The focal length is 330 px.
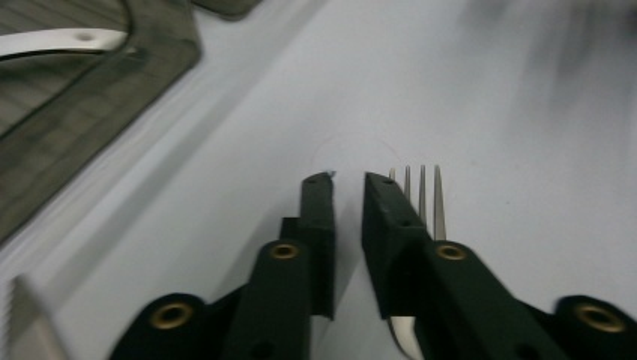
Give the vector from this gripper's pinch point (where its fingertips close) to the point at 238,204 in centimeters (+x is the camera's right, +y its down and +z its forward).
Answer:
(-4.1, 0.2, 1.2)

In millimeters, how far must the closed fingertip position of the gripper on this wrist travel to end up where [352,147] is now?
36

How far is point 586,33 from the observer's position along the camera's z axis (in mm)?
190

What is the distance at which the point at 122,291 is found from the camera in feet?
0.355

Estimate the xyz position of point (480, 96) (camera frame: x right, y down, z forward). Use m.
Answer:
(0.080, -0.041, 0.161)

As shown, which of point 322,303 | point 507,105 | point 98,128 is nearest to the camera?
point 322,303

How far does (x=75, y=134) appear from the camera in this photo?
11.6 cm

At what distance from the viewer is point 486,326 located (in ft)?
0.169

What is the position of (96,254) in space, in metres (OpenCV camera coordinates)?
(-0.078, 0.026, 0.113)

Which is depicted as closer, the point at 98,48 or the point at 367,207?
the point at 367,207

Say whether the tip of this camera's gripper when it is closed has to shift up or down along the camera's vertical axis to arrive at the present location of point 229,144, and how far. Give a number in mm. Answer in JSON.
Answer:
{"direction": "up", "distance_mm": 23}

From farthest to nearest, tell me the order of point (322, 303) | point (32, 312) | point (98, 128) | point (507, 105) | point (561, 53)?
point (561, 53) > point (507, 105) > point (98, 128) > point (32, 312) > point (322, 303)

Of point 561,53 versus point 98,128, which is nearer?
point 98,128

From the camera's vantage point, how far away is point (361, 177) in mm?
135

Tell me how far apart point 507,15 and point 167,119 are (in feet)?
0.656

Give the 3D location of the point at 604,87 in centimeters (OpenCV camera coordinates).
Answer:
(14.9, -4.8, 16.9)

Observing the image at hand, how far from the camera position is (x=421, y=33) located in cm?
18.1

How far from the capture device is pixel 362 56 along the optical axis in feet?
0.556

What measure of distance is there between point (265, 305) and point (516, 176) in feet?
0.420

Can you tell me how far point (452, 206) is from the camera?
0.430 ft

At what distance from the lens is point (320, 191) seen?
9.2 centimetres

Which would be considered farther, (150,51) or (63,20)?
(63,20)

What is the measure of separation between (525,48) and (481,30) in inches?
1.01

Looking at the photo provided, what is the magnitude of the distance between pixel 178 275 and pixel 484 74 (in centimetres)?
17.0

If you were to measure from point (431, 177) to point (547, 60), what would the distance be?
0.108 m

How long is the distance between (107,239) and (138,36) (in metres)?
0.076

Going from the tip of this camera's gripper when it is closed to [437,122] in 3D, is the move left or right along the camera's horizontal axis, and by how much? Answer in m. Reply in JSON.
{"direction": "right", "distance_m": 0.046}
